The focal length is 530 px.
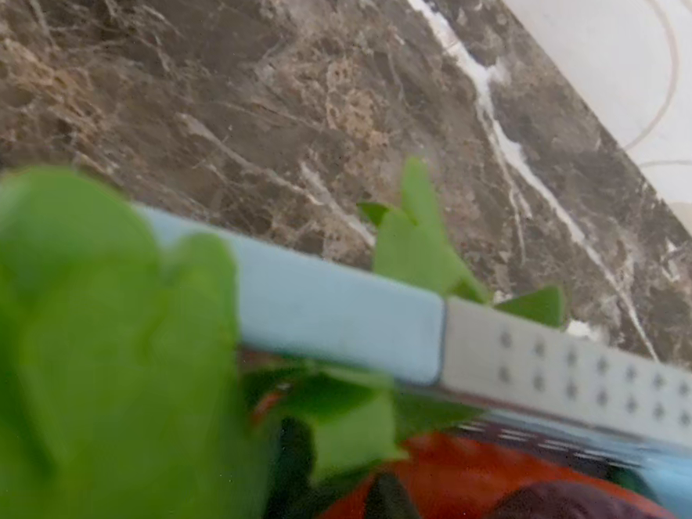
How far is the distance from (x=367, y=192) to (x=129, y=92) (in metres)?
0.078

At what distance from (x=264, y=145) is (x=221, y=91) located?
0.064 feet

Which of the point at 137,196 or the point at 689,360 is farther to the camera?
the point at 689,360

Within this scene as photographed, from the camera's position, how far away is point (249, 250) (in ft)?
0.203

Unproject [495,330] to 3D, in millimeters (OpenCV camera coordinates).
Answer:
(21, 9, 79)

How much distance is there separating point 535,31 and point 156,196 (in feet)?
0.594

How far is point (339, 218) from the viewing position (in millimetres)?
163

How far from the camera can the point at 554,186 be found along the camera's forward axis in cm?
21.5

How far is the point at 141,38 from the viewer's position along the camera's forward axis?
13.8cm

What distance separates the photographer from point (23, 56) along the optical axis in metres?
0.122

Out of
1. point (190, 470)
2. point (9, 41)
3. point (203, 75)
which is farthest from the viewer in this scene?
point (203, 75)

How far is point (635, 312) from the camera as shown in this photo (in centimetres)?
22.9

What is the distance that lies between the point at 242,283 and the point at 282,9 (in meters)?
0.128

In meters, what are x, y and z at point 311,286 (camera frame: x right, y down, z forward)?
(-0.005, 0.003, 0.065)

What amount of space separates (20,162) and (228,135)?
2.17 inches

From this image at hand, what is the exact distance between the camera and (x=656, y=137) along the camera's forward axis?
0.246 meters

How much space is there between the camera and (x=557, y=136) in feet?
0.724

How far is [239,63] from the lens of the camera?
0.152m

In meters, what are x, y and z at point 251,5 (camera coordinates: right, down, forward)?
(-0.030, -0.075, 0.157)

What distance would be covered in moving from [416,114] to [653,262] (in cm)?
12.6

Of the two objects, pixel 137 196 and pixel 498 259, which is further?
pixel 498 259

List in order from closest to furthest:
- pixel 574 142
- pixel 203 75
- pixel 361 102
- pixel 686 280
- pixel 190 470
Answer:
pixel 190 470, pixel 203 75, pixel 361 102, pixel 574 142, pixel 686 280

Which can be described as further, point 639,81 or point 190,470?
point 639,81
